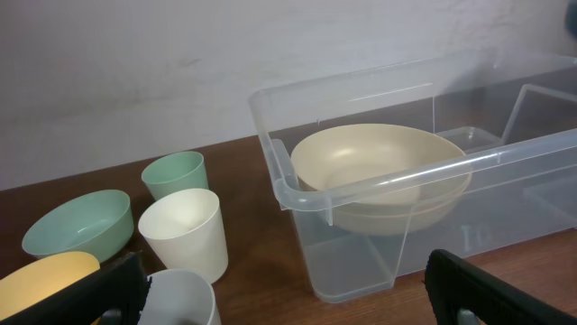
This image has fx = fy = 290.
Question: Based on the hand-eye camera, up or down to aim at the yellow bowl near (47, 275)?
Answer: down

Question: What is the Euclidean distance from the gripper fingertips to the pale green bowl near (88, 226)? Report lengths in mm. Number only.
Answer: 433

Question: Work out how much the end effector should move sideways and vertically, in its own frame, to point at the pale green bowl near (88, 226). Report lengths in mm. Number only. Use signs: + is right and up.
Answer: (-287, -192)

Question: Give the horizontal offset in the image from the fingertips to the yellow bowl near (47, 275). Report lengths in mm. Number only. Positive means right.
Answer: -252

